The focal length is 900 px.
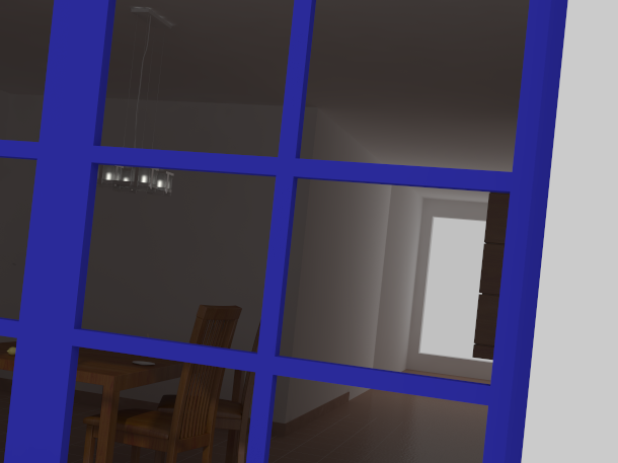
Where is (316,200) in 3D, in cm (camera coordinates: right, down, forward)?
(6, -24, 707)

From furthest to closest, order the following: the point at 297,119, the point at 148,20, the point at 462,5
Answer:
the point at 148,20 > the point at 462,5 > the point at 297,119

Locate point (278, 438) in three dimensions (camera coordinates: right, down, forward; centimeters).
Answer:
(-23, 154, 664)

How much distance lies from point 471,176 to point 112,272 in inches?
237

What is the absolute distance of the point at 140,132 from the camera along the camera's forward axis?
7.19 metres

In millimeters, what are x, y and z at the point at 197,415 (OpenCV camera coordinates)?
(-510, 840, 4046)

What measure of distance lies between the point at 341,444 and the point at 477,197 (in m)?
6.33

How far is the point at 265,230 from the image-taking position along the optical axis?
688 centimetres

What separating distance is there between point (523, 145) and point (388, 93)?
4.74m

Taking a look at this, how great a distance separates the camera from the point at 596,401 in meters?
1.31

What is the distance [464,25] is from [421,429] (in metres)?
4.40

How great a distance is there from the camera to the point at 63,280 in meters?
1.62

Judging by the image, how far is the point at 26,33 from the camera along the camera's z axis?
17.4ft

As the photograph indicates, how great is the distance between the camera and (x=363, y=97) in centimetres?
632

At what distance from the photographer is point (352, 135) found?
8032mm

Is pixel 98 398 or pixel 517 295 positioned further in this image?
pixel 98 398

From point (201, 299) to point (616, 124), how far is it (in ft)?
19.1

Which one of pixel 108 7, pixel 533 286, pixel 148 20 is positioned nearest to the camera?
pixel 533 286

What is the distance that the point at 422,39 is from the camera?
184 inches

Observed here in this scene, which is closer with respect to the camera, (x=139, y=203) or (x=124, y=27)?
(x=124, y=27)

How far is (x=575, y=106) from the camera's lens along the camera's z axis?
4.40 feet

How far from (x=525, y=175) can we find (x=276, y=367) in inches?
20.0
